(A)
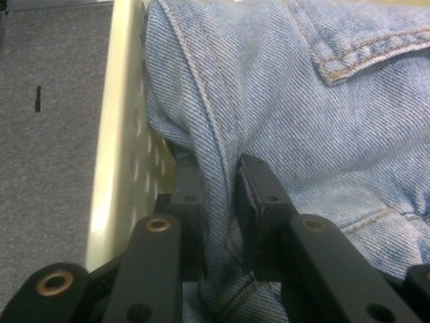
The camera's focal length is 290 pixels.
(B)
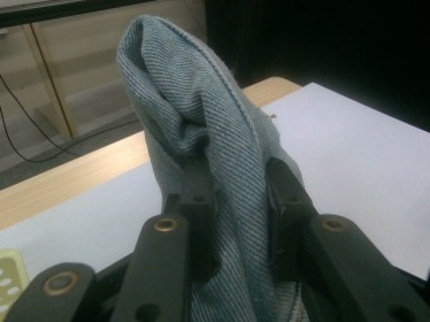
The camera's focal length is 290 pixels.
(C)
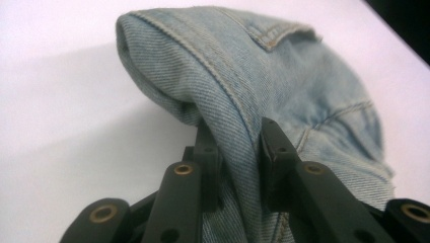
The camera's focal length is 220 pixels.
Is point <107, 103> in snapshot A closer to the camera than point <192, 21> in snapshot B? Yes.
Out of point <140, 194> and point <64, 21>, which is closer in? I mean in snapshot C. Point <140, 194>.
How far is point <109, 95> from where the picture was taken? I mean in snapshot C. About 155 millimeters.
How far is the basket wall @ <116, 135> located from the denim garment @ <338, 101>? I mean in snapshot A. About 70 millimeters.
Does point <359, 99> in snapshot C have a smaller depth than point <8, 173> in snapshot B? Yes.
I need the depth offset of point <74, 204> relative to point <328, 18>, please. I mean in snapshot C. About -222 millimeters.
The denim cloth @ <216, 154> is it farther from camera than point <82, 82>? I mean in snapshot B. No.
